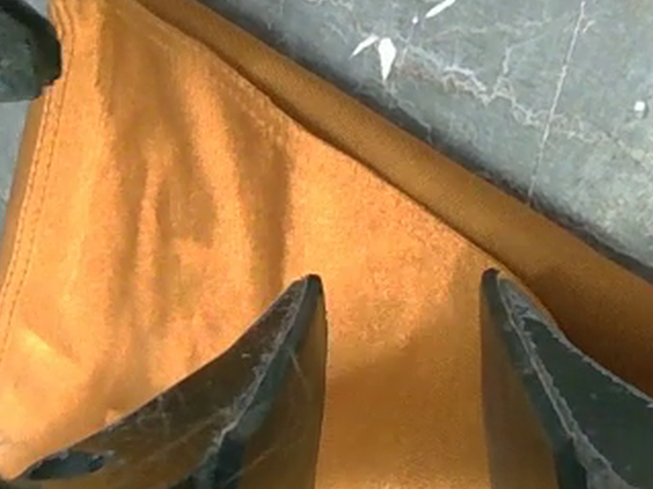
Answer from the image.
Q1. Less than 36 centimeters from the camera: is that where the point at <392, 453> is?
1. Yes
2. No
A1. 1

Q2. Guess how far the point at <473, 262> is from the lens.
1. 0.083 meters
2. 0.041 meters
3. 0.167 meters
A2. 3

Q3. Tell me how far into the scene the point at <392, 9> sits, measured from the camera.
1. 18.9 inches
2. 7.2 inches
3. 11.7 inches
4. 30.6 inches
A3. 2

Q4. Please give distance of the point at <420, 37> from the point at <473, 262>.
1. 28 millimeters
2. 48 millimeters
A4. 2

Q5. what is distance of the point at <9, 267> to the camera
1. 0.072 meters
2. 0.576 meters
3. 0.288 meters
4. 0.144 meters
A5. 3

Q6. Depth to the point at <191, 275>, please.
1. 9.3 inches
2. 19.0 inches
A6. 1

